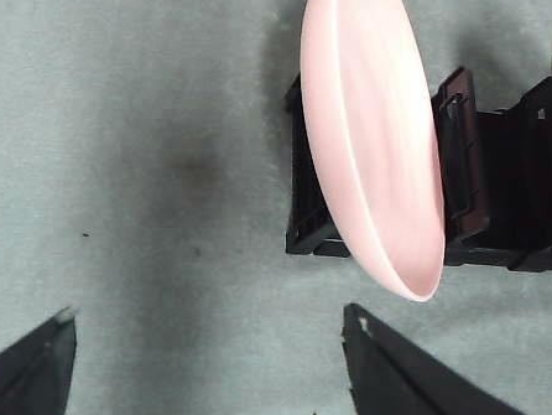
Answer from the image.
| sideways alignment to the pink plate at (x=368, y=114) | right by 4.1 inches |
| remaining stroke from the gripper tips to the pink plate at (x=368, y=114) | 10.3 inches |
